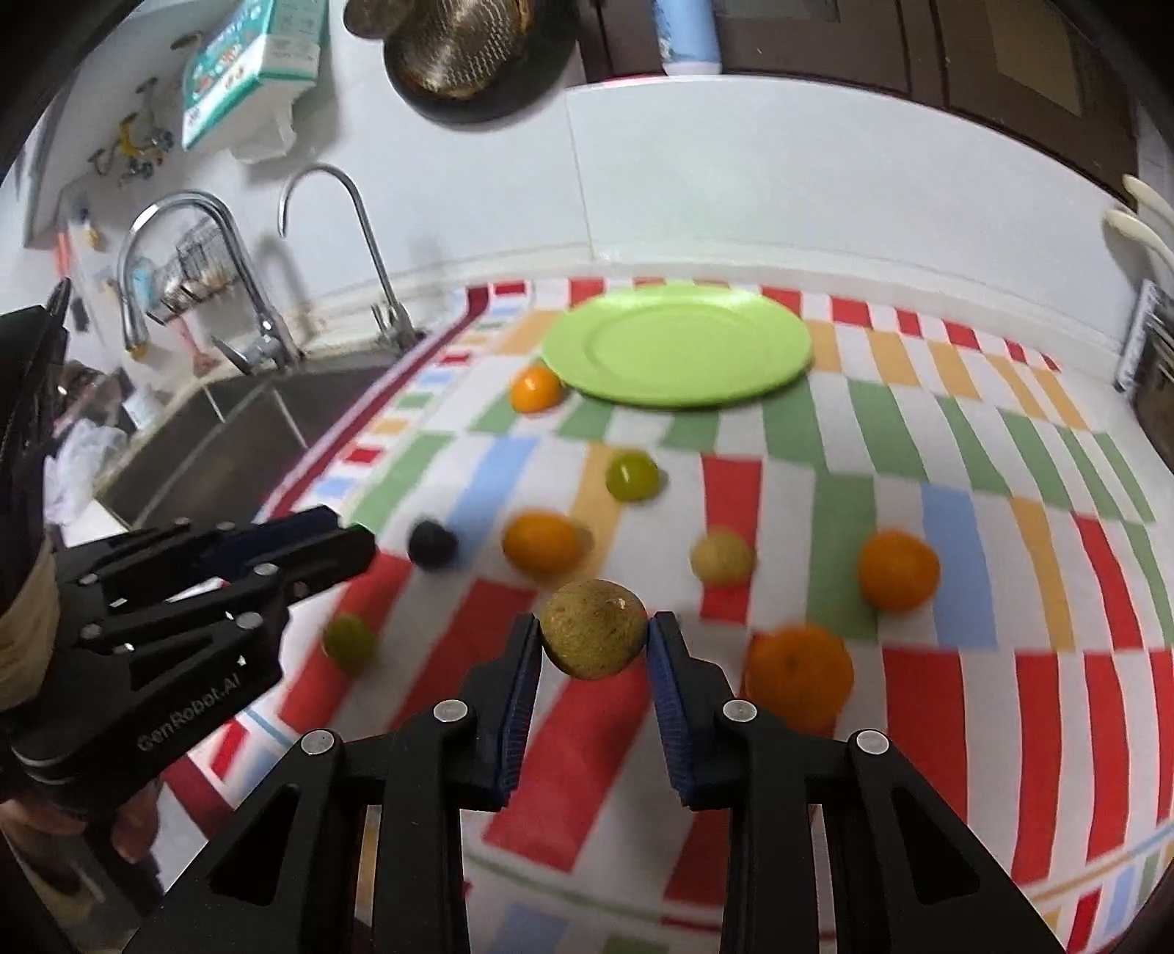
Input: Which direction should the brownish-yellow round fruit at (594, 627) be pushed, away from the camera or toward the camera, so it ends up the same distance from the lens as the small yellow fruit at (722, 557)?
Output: away from the camera
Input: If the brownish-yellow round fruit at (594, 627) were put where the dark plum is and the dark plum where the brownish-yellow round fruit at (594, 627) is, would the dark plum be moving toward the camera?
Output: yes
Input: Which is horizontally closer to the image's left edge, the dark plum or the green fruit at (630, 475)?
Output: the dark plum
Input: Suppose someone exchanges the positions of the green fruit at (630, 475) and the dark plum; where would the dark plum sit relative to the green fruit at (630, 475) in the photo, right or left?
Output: right
